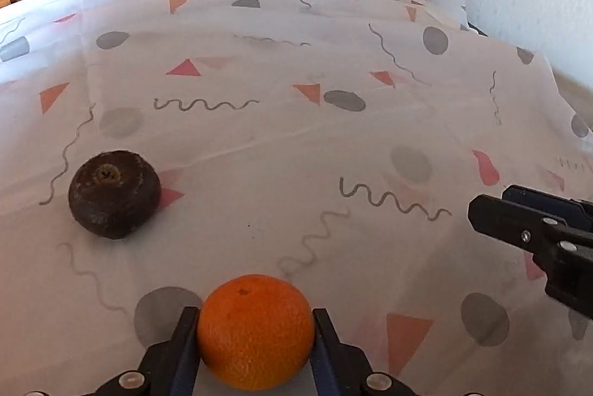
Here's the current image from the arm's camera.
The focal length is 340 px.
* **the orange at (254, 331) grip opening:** 3.7 centimetres.
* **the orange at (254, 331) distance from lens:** 9.5 centimetres.
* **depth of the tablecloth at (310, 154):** 18.8 centimetres.
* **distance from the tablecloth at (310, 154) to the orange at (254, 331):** 12.3 centimetres.
